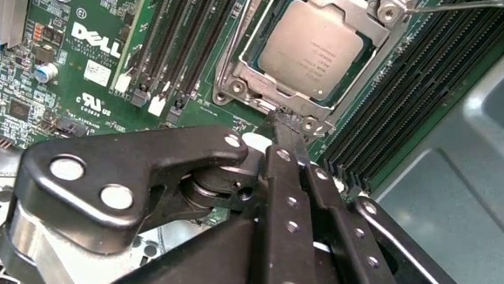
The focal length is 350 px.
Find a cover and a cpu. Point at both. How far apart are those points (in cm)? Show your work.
Cover: pixel (239, 56), depth ≈ 17.7 cm
Cpu: pixel (311, 56), depth ≈ 17.3 cm
Difference across the image ≈ 3.6 cm
Depth difference = 17.7 - 17.3 = 0.4 cm
Distance = √(difference across the image² + depth difference²) = √(3.6² + 0.4²) = 3.6 cm
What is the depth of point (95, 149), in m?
0.078
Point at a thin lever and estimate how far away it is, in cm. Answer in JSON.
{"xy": [471, 5], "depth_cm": 13.0}
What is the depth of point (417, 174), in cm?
20.3
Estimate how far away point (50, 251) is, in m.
0.066
